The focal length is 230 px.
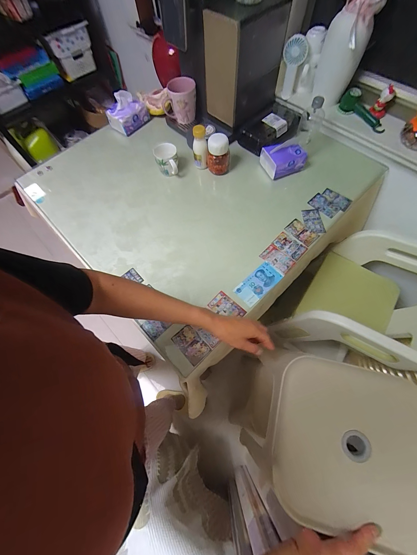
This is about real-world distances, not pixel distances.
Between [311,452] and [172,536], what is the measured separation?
1.762ft

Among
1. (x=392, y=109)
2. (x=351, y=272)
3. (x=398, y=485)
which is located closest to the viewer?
(x=398, y=485)

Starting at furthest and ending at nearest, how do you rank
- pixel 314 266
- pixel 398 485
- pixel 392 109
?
pixel 314 266 → pixel 392 109 → pixel 398 485

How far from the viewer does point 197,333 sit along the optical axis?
0.606 meters

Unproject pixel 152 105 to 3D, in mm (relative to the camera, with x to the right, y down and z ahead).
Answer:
(-233, -723, 966)

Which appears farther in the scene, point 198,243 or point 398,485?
point 198,243

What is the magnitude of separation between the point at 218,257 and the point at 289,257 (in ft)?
0.690

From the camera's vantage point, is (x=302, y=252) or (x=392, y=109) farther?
(x=392, y=109)

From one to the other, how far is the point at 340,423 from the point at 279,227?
52.9 cm

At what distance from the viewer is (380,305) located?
0.941 m

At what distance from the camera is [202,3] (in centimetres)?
70.0

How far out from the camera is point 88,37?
1407 mm

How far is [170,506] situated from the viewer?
718 mm

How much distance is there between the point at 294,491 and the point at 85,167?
1.078 meters

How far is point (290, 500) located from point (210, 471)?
0.992 metres

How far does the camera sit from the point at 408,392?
1.384 ft

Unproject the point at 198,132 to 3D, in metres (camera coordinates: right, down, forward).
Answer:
(-0.034, -0.469, 0.748)

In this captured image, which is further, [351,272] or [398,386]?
[351,272]

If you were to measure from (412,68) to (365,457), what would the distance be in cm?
157.8

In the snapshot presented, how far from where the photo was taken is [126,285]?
1.373ft

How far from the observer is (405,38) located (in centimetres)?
105.3

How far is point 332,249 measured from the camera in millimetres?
1022

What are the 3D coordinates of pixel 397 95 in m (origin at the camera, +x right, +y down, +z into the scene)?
(0.621, -0.600, 0.759)
